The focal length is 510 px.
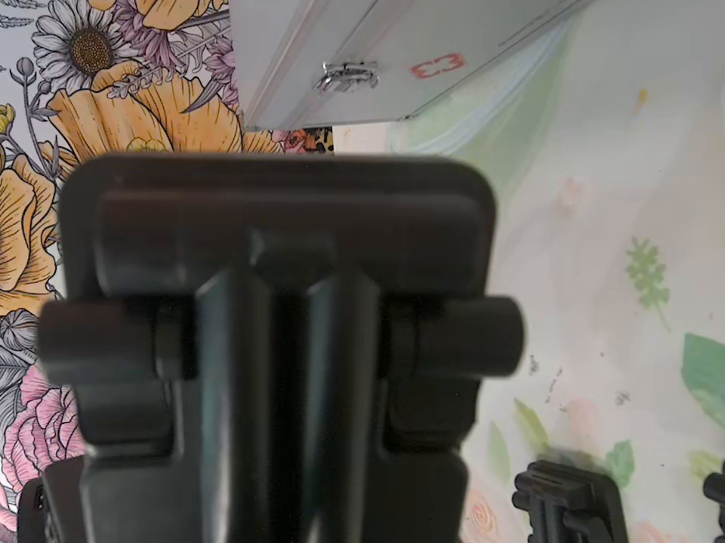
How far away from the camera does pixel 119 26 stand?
637 millimetres

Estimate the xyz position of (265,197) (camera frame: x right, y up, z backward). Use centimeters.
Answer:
(-1.5, 1.0, -7.3)

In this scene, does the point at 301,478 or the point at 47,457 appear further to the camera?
the point at 47,457

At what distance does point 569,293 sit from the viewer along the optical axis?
34.4 cm

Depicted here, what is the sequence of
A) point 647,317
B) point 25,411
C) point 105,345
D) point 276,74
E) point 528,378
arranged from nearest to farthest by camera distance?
point 105,345 < point 647,317 < point 276,74 < point 528,378 < point 25,411

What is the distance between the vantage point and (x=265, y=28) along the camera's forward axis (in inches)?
12.98

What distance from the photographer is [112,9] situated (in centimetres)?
63.3

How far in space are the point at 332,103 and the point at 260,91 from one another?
6.2 centimetres

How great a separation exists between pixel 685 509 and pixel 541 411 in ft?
0.33

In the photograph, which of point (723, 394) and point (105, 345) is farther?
point (723, 394)

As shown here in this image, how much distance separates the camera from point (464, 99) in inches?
16.49

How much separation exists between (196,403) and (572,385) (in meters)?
0.32

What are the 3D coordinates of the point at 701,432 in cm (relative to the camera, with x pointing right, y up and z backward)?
(16.2, -7.5, -27.6)

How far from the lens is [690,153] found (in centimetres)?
27.0

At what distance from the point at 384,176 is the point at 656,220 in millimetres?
252

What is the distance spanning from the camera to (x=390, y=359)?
80 millimetres

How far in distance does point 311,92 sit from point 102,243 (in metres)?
0.32

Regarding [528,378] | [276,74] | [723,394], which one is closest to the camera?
[723,394]

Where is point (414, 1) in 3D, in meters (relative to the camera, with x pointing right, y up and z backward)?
(0.022, 0.122, -0.265)

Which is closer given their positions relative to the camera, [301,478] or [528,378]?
[301,478]

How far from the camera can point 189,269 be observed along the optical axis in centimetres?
6.9

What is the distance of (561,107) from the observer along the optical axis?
13.23 inches

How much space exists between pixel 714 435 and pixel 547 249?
0.13 metres
